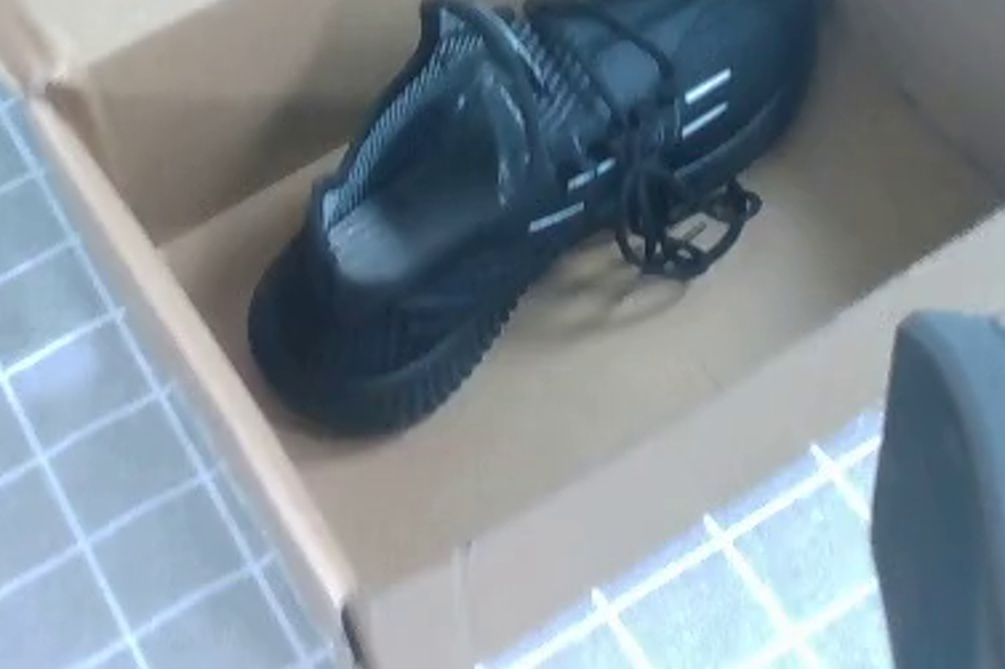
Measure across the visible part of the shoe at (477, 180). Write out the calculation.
Real size ≈ 25.0 cm
Endpoints: (255, 296), (813, 6)
Size in the image = √((813 − 255)² + (296 − 6)²) = 629 px
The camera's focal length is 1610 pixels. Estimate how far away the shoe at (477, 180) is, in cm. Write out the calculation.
Depth = focal length × real size / size in the image = 1610 × 25.0 / 629 = 64.0 cm
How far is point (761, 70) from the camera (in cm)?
62.5
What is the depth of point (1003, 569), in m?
0.077
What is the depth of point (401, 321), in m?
0.555
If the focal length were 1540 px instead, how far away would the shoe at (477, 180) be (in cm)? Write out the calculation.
Depth = focal length × real size / size in the image = 1540 × 25.0 / 629 = 61.2 cm
